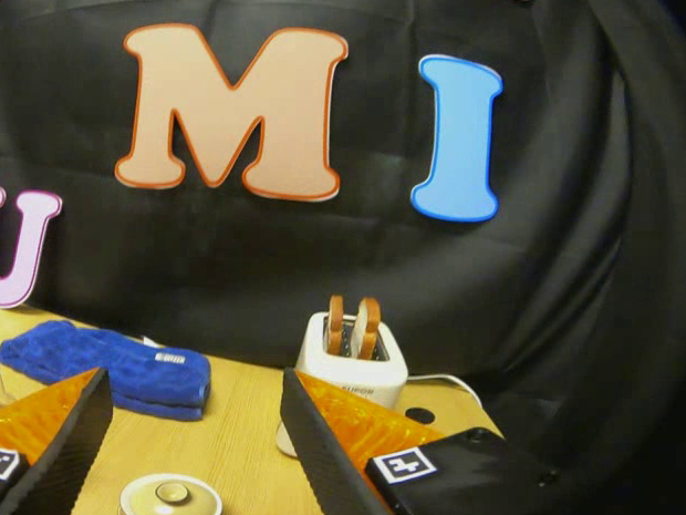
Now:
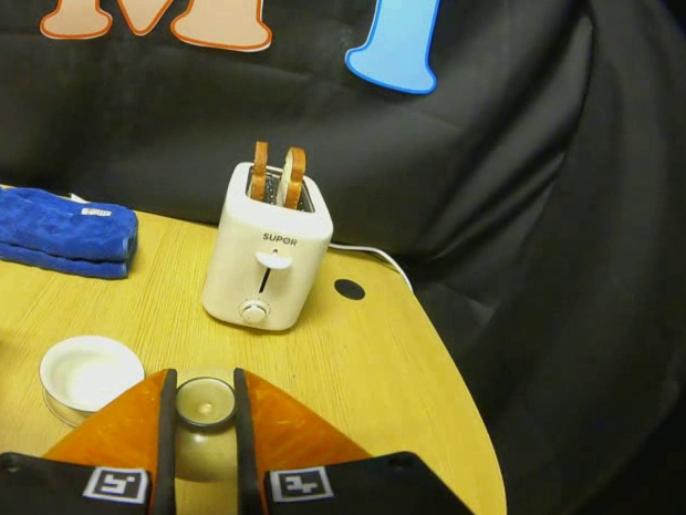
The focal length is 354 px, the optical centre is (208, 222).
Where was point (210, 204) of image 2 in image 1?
[283, 348]
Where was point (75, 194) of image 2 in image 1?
[148, 337]
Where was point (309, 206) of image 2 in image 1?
[384, 355]
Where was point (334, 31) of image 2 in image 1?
[398, 167]
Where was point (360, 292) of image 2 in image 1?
[430, 417]
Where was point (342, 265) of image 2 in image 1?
[414, 394]
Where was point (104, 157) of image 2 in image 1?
[177, 304]
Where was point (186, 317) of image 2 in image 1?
[259, 454]
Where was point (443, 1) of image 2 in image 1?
[494, 111]
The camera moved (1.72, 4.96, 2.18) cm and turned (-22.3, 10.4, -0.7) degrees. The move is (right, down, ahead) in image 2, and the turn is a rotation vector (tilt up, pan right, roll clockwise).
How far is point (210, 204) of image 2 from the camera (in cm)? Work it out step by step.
Same point in image 1: (283, 348)
Lens distortion: too large to triangulate
Estimated depth ≈ 66.0 cm
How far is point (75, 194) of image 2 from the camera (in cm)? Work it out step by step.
Same point in image 1: (148, 337)
Lens distortion: too large to triangulate
Estimated depth ≈ 69.4 cm
